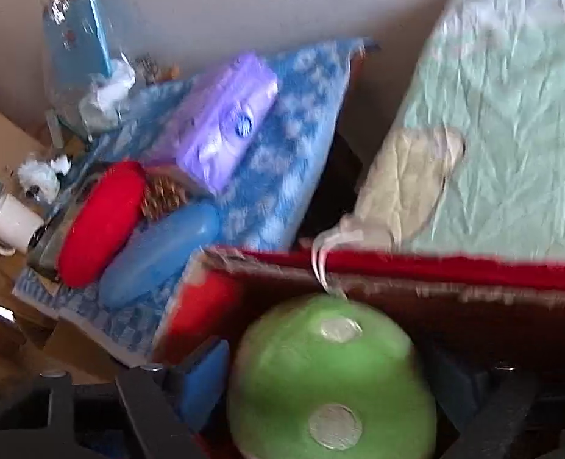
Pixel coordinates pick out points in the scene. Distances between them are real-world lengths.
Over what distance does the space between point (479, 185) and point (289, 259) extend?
0.595 ft

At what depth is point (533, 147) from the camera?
0.272 meters

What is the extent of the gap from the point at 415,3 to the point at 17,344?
2.473 metres

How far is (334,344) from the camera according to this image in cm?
11.5

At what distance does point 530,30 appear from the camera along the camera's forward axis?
0.330 meters

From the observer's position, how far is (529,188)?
25.9 cm

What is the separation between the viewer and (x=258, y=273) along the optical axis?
0.165 metres

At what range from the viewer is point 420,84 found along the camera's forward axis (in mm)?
371

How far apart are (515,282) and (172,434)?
0.092 metres

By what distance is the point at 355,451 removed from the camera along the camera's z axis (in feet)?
0.341

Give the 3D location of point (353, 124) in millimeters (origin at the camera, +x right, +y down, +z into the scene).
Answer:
(117, -175, 737)

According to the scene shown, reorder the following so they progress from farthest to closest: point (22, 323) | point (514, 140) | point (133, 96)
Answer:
point (22, 323)
point (133, 96)
point (514, 140)

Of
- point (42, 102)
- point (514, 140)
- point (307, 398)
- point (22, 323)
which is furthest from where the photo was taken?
point (42, 102)

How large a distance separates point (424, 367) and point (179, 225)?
0.343 metres

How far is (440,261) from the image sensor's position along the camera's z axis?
0.126m

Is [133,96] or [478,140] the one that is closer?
[478,140]

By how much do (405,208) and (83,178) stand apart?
63.4cm

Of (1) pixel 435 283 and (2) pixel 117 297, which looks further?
(2) pixel 117 297

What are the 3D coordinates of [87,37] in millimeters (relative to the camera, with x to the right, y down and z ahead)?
(-353, -337, 704)

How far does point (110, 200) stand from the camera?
0.499 meters

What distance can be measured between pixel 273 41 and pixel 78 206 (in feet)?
1.252

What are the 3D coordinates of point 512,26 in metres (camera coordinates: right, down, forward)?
(0.205, -0.187, 0.345)

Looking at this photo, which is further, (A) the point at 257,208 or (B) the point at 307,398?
(A) the point at 257,208
